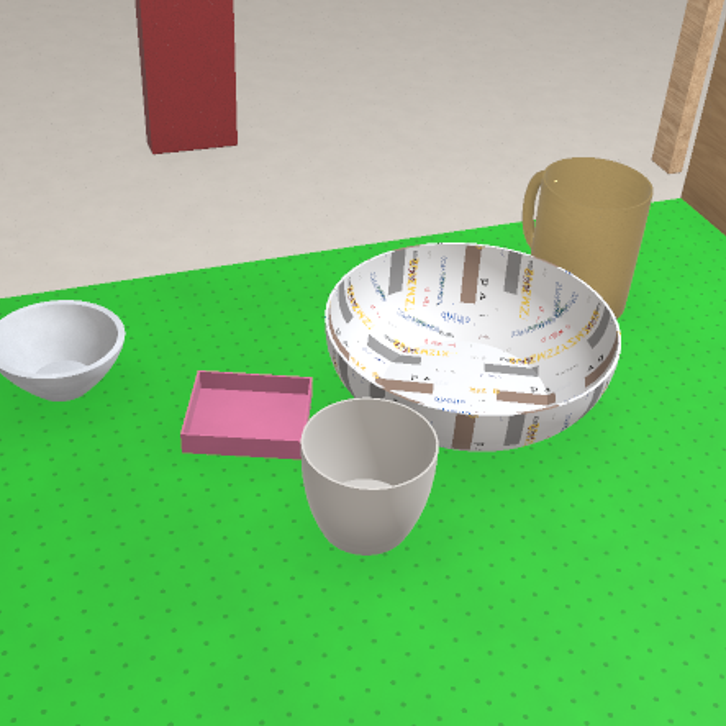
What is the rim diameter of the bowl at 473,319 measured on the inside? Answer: 20.5 cm
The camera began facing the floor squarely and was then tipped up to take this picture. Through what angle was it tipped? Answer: 53 deg
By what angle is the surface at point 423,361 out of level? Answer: 0 deg
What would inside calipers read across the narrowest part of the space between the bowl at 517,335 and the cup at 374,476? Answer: 0.7 cm
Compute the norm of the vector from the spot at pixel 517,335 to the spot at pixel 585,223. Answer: 10.1 cm
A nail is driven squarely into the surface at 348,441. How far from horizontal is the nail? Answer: 9 deg
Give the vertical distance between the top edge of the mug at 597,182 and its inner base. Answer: 10.7 cm
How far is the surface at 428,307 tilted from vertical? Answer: 45 deg
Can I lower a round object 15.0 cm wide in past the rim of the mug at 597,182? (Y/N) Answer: N
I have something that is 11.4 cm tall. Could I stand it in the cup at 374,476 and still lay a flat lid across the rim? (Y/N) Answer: N
